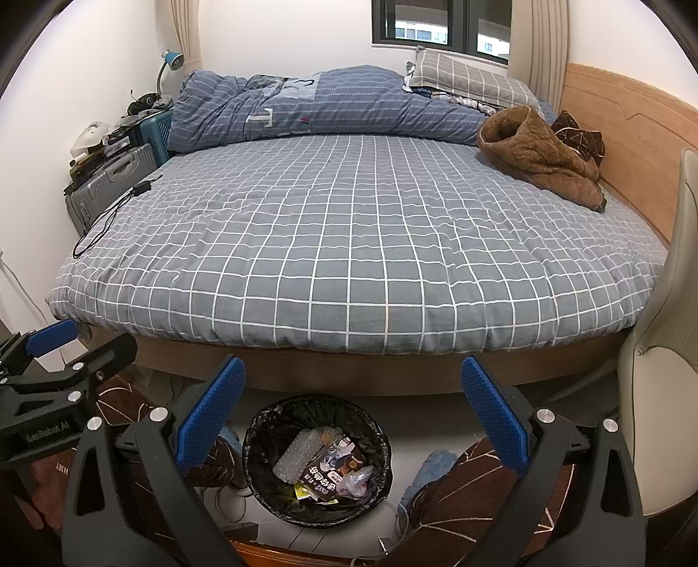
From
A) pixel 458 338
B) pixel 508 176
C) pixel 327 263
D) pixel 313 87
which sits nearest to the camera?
pixel 458 338

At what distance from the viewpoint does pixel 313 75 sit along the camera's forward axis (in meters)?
0.953

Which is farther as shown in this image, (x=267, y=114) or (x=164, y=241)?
(x=267, y=114)

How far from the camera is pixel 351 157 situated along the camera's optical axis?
78.7cm

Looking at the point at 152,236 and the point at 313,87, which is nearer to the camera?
the point at 152,236

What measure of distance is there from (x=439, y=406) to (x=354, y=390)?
0.368m

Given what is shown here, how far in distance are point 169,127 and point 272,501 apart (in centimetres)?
149.7

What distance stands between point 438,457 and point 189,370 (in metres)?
0.650

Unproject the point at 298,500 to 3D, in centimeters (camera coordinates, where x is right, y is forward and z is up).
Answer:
(-13.1, 46.2, -49.9)

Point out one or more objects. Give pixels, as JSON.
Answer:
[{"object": "suitcase", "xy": [109, 183]}]

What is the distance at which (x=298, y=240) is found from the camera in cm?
44.2

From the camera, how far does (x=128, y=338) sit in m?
0.112

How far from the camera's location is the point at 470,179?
0.662 metres

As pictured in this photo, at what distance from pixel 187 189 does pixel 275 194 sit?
1.078 ft

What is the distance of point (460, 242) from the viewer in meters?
0.440

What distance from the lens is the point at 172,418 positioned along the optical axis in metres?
0.063

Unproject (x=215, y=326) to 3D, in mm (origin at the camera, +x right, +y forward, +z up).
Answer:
(-203, 349, -61)

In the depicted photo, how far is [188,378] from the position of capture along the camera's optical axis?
0.776m
